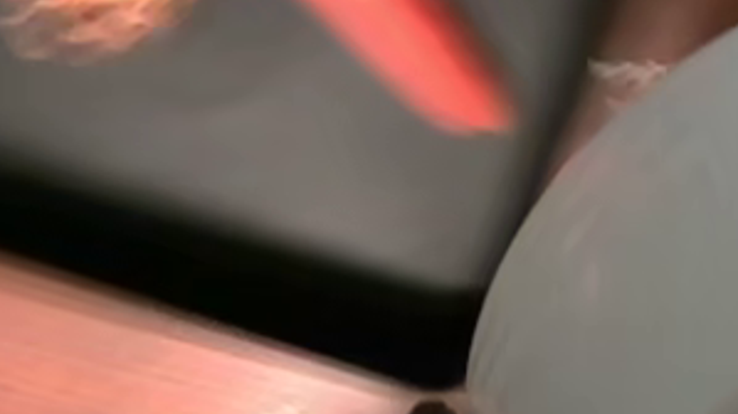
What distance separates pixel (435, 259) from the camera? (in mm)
roughly 281mm
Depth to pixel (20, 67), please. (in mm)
roughly 281mm
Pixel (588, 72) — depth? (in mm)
roughly 249mm
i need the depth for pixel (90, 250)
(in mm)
roughly 303mm
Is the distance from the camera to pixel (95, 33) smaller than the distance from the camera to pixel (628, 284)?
no
